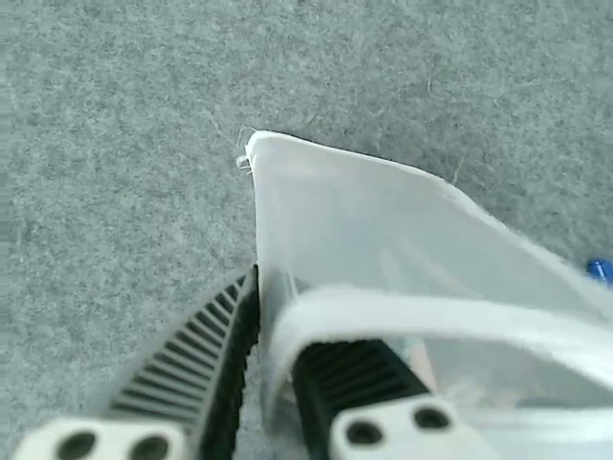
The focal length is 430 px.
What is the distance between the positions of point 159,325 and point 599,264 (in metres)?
0.31

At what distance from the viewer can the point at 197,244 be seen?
0.29 meters

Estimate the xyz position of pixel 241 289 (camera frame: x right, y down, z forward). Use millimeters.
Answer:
(-18, 16, 118)

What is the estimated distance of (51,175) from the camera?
28.1 cm

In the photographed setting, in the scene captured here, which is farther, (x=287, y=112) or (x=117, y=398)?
(x=287, y=112)

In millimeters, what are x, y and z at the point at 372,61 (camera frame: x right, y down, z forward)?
(49, -129, 330)

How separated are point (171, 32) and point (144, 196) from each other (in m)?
0.12

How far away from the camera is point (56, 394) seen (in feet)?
0.84

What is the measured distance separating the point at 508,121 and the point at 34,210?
13.47 inches

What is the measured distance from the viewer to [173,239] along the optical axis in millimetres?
284

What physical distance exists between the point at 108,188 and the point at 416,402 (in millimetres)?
262

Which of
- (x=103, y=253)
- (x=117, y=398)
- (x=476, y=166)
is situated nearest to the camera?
(x=117, y=398)

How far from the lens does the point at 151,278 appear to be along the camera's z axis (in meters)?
0.28

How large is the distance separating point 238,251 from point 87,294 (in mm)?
96

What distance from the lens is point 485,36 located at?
1.144 ft

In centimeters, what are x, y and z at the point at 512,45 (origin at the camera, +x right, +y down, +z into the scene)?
(16.6, -15.1, 35.1)

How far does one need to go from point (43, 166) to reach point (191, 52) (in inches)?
4.97

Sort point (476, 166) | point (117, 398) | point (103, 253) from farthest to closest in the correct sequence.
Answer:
point (476, 166), point (103, 253), point (117, 398)

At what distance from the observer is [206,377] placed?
0.09 m

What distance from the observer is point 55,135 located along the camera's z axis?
286mm

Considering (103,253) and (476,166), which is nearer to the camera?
(103,253)

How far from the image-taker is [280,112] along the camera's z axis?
0.31 meters

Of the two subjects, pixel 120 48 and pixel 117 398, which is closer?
pixel 117 398
